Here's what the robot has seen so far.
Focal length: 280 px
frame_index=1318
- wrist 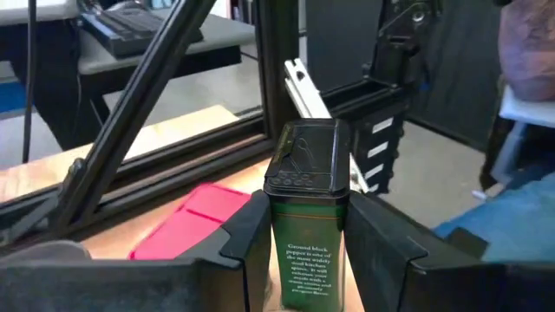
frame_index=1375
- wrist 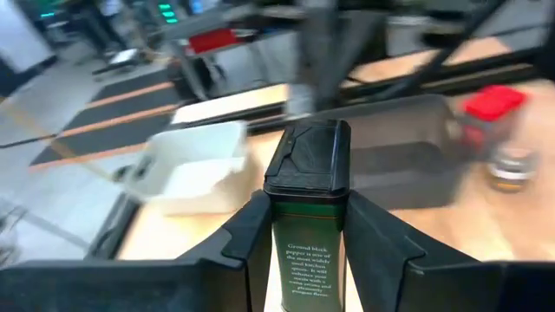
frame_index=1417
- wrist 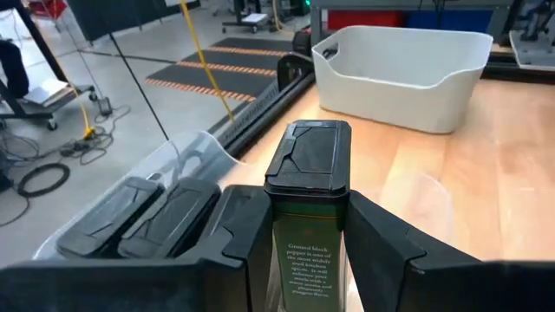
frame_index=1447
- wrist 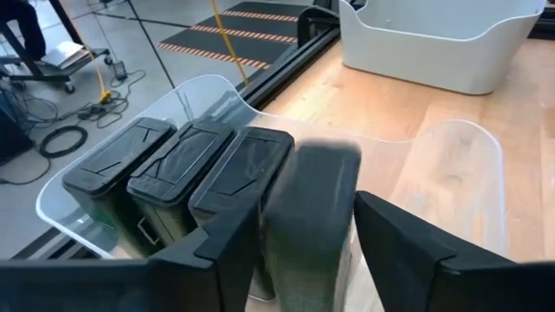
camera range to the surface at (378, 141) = 10.1 in.
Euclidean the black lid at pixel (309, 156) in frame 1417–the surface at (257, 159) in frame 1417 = 8.6 in.
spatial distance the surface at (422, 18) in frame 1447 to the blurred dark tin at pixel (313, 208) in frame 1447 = 16.0 in.
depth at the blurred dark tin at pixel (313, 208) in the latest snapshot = 3.9 in.
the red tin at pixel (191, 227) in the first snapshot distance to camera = 5.7 in.
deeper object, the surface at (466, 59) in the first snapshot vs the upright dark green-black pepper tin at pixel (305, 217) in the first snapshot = The surface at (466, 59) in the first snapshot.
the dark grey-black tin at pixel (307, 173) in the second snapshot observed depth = 4.0 in.
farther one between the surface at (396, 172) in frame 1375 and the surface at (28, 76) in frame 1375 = The surface at (28, 76) in frame 1375.
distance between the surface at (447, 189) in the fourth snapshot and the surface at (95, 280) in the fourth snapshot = 9.0 in.
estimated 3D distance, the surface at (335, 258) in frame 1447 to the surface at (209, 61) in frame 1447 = 105.9 in.
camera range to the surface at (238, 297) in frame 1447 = 3.1 in.
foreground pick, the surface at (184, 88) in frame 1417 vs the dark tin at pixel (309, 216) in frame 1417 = The dark tin at pixel (309, 216) in frame 1417.
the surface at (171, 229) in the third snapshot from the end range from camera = 18.1 in.
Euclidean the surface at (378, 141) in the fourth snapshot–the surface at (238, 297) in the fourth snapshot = 8.4 in.
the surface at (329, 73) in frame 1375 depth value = 9.1 in.
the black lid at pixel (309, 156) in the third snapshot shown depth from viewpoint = 4.3 in.
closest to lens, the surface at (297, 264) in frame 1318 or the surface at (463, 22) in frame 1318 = The surface at (297, 264) in frame 1318.
